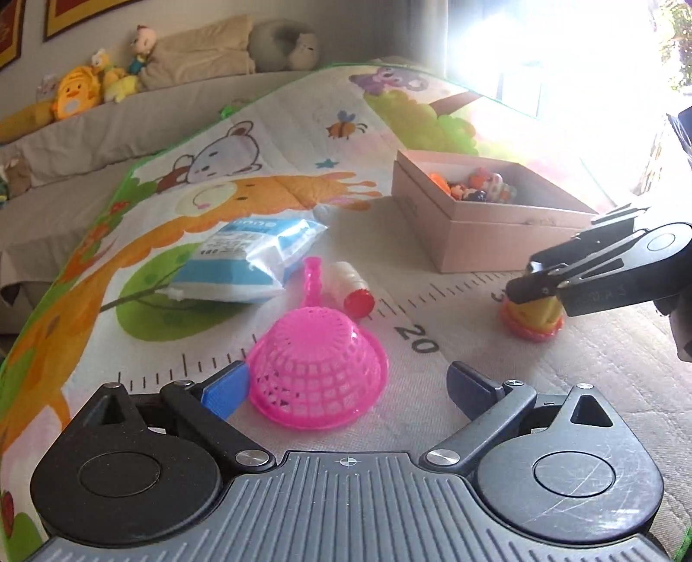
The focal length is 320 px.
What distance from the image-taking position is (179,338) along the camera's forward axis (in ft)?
0.67

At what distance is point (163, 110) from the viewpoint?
97.3 cm

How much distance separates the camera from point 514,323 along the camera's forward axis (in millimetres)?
217

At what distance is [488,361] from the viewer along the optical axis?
0.20m

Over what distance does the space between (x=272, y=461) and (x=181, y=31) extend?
1.61 m

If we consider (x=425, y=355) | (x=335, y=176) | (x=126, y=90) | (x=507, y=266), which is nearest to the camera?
(x=425, y=355)

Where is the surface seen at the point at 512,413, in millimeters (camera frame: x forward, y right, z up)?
(73, 44, -34)

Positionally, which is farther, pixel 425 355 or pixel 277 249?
pixel 277 249

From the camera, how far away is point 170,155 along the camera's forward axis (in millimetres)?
674

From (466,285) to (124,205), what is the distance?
0.69m

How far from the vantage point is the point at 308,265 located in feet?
0.86

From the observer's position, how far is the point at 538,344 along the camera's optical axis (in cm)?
21.1

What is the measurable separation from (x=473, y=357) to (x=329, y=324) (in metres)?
0.10

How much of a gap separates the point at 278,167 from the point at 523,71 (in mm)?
3029

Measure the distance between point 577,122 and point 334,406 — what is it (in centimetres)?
285.2

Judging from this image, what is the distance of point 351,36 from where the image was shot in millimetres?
1122

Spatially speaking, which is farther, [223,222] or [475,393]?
[223,222]

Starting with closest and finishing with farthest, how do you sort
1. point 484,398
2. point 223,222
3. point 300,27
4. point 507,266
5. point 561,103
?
point 484,398 < point 507,266 < point 223,222 < point 300,27 < point 561,103

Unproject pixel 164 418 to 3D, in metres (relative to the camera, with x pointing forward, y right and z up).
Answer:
(0.079, -0.055, -0.040)

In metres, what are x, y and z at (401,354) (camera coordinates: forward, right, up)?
(0.202, 0.034, -0.044)

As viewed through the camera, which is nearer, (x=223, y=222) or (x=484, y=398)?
(x=484, y=398)

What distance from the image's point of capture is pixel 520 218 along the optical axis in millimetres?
257

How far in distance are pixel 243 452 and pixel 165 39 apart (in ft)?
5.20
